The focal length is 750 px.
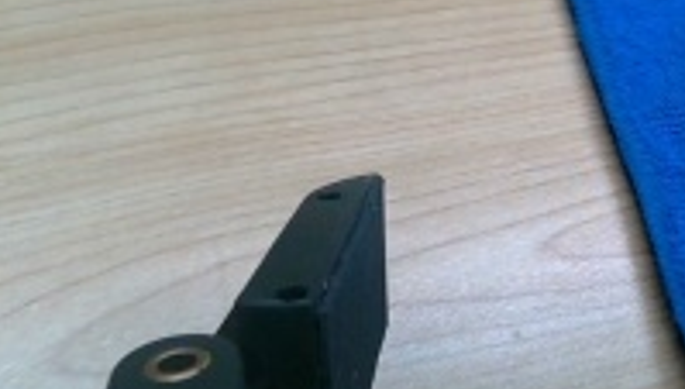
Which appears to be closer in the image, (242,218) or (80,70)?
(242,218)

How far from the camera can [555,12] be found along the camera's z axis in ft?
0.655

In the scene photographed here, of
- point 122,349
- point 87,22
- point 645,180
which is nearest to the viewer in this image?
point 122,349

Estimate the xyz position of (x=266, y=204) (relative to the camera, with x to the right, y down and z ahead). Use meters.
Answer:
(-0.015, 0.002, 0.160)

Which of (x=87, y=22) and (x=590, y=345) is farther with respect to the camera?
(x=87, y=22)

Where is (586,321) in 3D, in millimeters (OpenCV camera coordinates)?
(50, 26, 146)

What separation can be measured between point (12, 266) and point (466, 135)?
3.76 inches

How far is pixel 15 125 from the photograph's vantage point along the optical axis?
16.9 cm

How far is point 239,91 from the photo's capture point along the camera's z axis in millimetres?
178

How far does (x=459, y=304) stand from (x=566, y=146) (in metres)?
0.051

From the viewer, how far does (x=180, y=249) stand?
15.3cm

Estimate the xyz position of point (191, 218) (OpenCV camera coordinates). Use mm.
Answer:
(-29, 5, 158)

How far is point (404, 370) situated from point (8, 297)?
2.85 inches

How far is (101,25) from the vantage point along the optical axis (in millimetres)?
187

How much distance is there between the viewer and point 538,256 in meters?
0.155

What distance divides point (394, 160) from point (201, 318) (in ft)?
0.174

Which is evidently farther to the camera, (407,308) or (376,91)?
(376,91)

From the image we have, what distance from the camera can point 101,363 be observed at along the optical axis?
0.462 ft

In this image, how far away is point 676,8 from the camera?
0.646 ft

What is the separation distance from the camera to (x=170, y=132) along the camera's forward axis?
170 mm

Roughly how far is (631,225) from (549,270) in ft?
0.080

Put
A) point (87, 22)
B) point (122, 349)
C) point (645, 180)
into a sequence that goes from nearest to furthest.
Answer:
point (122, 349) < point (645, 180) < point (87, 22)

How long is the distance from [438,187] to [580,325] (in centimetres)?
4.3
